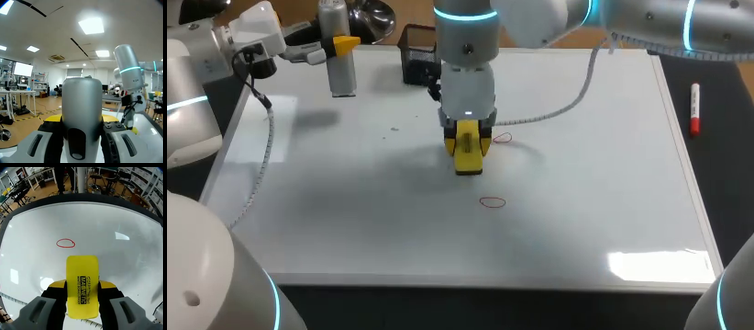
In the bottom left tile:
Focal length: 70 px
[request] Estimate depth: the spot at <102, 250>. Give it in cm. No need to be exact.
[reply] Estimated at 17 cm.
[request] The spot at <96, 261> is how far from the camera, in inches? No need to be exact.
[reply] Looks like 4 in.
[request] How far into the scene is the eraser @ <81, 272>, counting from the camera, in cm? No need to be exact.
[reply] Roughly 9 cm.
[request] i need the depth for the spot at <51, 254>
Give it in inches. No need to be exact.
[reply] About 7 in from the camera.
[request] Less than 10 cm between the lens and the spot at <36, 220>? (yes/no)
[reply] No.
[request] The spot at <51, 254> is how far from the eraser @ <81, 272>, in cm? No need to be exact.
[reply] approx 11 cm
